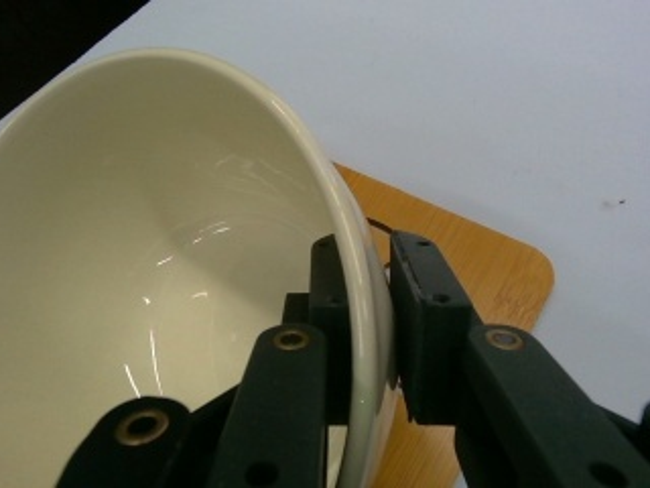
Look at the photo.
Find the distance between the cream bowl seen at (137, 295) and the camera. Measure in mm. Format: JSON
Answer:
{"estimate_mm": 182}
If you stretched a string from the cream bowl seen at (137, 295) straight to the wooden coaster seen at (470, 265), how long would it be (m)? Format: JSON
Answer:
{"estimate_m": 0.135}
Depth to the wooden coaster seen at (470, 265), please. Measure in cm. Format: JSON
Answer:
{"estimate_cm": 17.0}
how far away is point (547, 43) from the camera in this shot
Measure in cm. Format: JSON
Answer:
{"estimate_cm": 23.5}
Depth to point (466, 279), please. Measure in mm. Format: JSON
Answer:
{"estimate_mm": 167}
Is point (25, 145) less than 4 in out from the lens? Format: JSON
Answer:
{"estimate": false}
